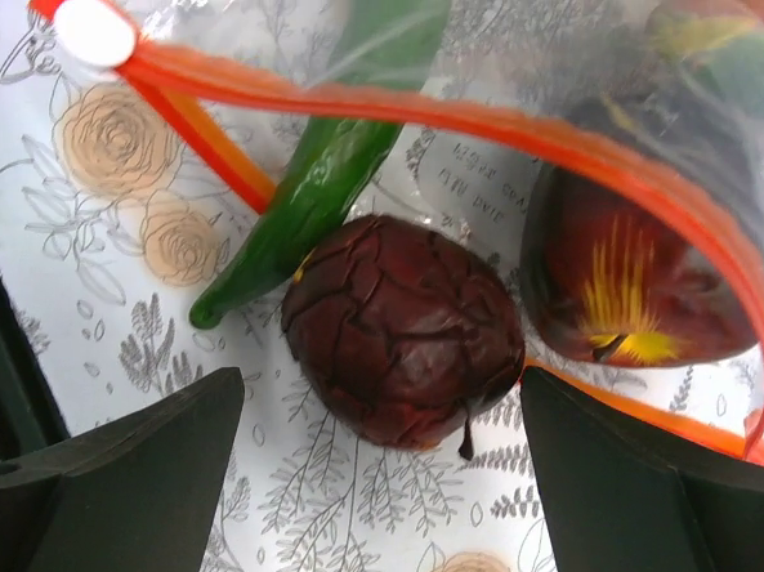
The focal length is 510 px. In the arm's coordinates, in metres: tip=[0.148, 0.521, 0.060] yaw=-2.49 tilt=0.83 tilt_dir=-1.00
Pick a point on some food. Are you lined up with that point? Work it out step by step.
Food: at (402, 327)
Going straight down, the gripper lands at: (379, 378)
Offset right in the picture ≈ 0.004 m
Offset up in the picture ≈ 0.017 m
Picture right, in the arm's axes = (cos(yaw), sin(yaw)) = (cos(-2.49), sin(-2.49)) = (-0.795, -0.606)
Picture up, in the arm's axes = (-sin(yaw), cos(yaw)) = (0.606, -0.795)
Move = offset right × picture right + offset up × picture up = 0.004 × (-0.795, -0.606) + 0.017 × (0.606, -0.795) = (0.007, -0.016) m
Goal = tip + move = (0.148, 0.521) + (0.007, -0.016) = (0.155, 0.505) m
Distance to move = √(0.007² + (-0.016)²) = 0.017 m
Lined up (within 0.02 m)? 0.017 < 0.02, so yes
